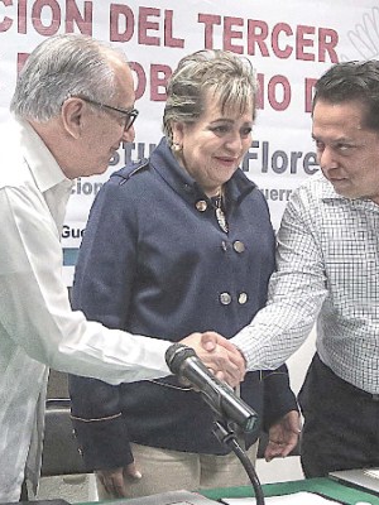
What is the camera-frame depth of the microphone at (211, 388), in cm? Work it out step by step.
Opposite edges: (168, 347), (254, 431)
Actual size across the line of sight ≈ 17.1 cm
Size in pixels = √((254 − 168)² + (431 − 347)²) = 120 px
Focal length ≈ 1010 px
Distance = focal length × actual size ÷ size in pixels = 1010 × 17.1 ÷ 120 = 143.9 cm
